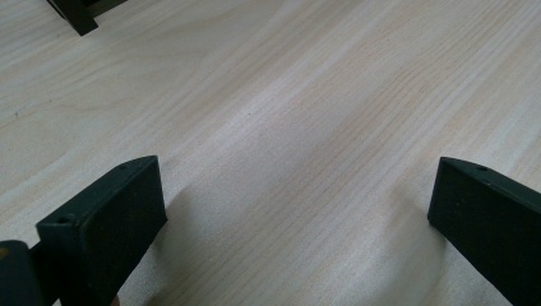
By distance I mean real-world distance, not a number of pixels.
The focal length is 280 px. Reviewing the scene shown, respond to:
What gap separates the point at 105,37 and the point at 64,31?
3.4 centimetres

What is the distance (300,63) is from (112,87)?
121 millimetres

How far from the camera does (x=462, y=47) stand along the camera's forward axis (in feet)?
0.62

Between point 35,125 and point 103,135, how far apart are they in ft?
0.15

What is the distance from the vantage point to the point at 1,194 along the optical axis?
142 mm

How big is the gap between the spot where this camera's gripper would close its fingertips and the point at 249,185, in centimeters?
3.7

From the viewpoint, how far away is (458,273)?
123 millimetres

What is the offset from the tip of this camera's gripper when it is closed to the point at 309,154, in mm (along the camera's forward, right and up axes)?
(37, 12, 7)

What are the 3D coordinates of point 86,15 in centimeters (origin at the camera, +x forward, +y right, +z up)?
(19.5, -13.1, 9.8)

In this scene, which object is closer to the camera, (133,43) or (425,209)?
(425,209)

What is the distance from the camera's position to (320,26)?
199 millimetres

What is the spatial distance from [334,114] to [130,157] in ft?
0.39

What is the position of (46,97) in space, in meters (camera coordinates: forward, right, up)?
(0.172, -0.140, 0.035)

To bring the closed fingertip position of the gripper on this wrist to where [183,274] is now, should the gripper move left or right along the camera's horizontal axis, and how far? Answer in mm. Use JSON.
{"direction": "left", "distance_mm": 49}

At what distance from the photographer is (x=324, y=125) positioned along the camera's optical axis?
0.16 meters

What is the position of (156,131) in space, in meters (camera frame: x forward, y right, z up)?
(0.159, -0.066, 0.012)

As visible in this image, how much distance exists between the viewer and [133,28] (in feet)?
0.65

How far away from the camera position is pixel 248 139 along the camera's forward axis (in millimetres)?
157

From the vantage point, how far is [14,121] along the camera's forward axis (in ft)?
0.54

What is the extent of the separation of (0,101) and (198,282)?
0.557 ft

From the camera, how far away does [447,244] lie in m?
0.13

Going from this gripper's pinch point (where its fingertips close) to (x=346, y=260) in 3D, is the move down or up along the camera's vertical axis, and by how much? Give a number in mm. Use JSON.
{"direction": "down", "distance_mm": 41}

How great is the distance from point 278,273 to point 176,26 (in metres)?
0.18

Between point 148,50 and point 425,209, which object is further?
point 148,50
